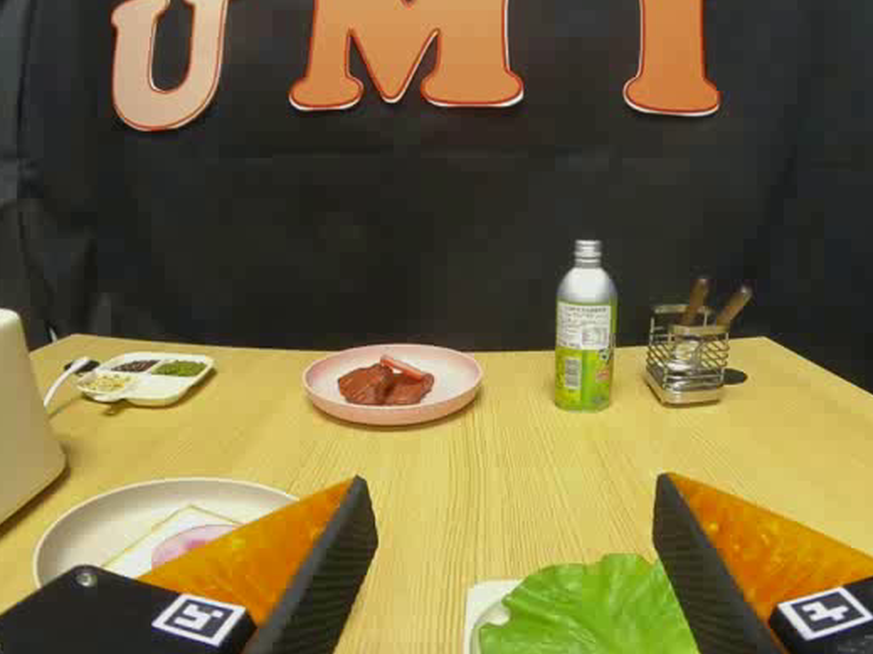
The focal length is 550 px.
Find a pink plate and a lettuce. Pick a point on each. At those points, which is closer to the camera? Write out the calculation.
Pink plate: pixel (444, 362), depth ≈ 67.8 cm
Lettuce: pixel (587, 653), depth ≈ 20.2 cm
Depths: 20.2 < 67.8
Answer: lettuce
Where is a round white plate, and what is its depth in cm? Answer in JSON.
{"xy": [108, 522], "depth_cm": 25.2}
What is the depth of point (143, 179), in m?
0.84
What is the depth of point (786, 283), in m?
0.86
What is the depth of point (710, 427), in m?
0.51
